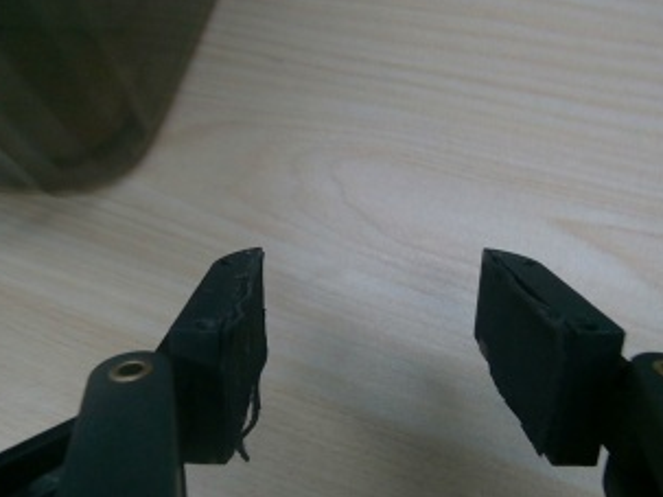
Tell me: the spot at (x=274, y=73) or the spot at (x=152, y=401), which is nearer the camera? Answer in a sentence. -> Between the spot at (x=274, y=73) and the spot at (x=152, y=401), the one that comes first in depth is the spot at (x=152, y=401).
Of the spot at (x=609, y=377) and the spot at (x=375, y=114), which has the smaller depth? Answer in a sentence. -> In the depth comparison of the spot at (x=609, y=377) and the spot at (x=375, y=114), the closer one is the spot at (x=609, y=377).
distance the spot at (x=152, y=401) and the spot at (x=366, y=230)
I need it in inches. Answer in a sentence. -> The direct distance between the spot at (x=152, y=401) and the spot at (x=366, y=230) works out to 3.6 inches.
